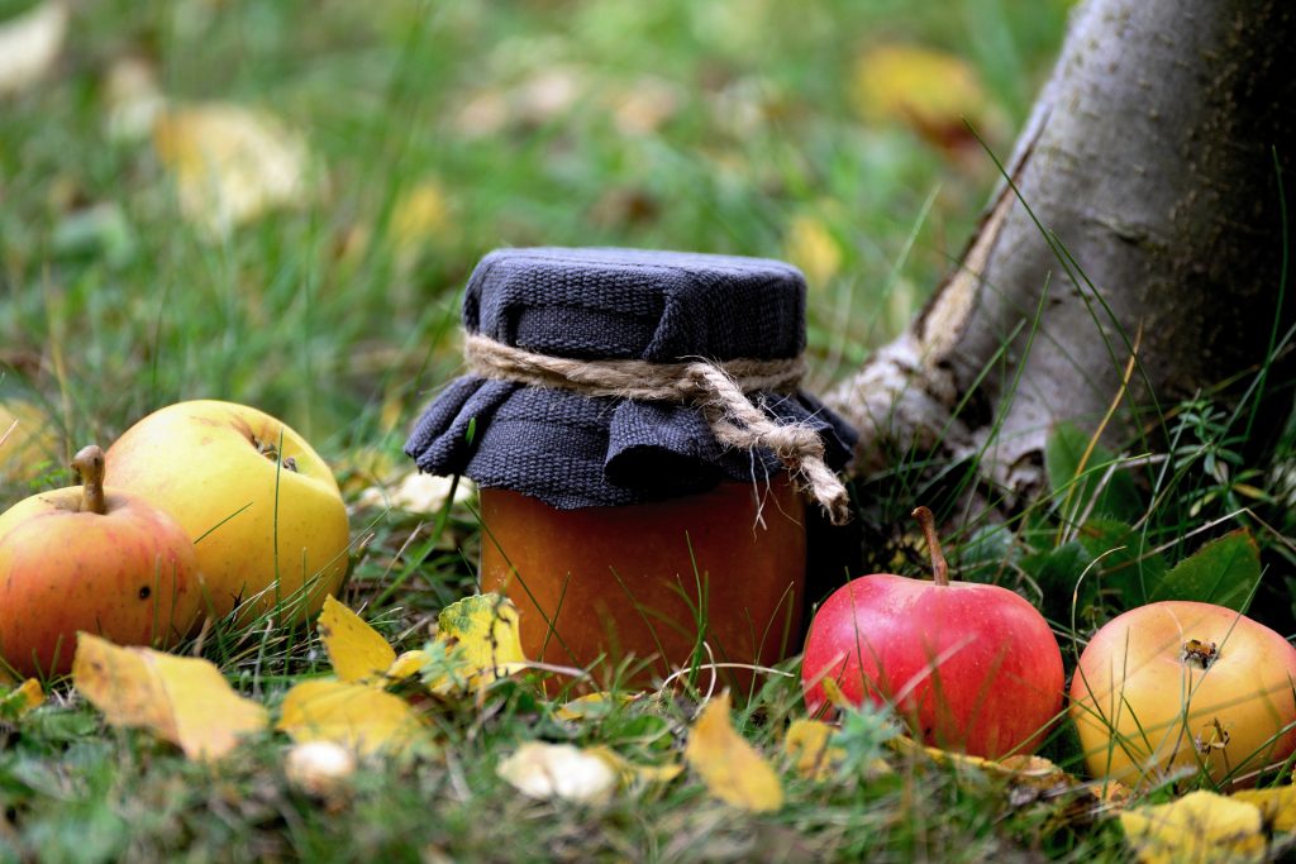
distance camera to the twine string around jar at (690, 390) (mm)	440
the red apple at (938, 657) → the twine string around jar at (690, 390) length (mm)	84
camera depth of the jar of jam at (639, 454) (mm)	428
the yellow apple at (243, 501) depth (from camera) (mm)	454
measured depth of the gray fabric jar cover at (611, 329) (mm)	438
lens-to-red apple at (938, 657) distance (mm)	415
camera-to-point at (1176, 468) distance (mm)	490
